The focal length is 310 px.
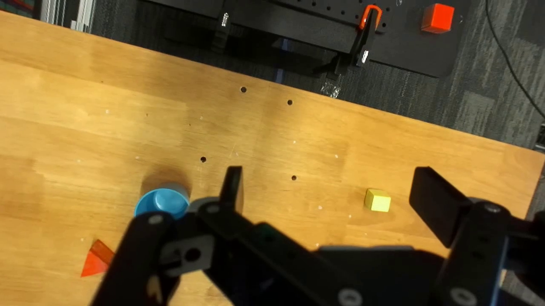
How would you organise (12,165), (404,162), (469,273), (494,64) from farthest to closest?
1. (494,64)
2. (404,162)
3. (12,165)
4. (469,273)

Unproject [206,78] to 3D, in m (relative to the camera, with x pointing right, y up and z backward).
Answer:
(-0.111, 0.124, -0.512)

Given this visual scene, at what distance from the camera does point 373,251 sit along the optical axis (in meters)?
0.10

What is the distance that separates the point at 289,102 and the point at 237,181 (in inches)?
16.48

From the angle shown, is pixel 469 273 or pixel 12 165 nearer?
pixel 469 273

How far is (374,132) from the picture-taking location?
571mm

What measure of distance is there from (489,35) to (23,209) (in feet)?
5.87

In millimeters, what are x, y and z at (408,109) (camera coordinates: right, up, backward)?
(606, 204, -1411)

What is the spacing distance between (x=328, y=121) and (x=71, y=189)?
0.44 meters

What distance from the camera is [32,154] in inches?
18.93

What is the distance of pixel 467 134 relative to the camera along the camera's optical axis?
1.985 feet

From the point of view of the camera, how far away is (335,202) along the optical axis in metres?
0.57

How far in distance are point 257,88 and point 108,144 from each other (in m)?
0.26

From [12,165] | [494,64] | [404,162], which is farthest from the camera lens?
[494,64]

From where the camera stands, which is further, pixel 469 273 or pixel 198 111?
pixel 198 111

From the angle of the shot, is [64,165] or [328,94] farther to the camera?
[328,94]

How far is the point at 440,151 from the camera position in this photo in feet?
1.97

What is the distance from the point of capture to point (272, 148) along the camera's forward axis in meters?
0.54

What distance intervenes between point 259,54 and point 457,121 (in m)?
0.98

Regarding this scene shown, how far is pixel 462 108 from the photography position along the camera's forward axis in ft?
4.80

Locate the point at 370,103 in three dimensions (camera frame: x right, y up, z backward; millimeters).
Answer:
(424, 227, -1374)

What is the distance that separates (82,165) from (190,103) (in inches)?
7.65

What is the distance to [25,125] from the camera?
47.5 cm
